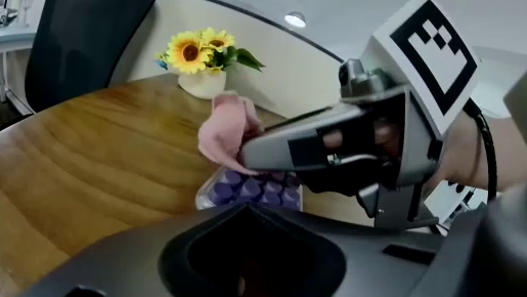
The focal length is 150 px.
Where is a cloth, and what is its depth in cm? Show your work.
Location: (227, 129)
Edge pixels: (227, 168), (230, 92)
Apparent size = √((230 - 227)² + (168 - 92)²) = 76 px
Actual size ≈ 6.2 cm
Distance from the camera = focal length × actual size / apparent size = 150 × 6.2 / 76 = 12.2 cm
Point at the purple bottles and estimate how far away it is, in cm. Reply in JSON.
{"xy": [257, 193], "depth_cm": 13.5}
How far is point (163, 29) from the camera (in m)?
0.429
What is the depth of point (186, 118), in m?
0.258
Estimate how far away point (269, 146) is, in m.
0.109
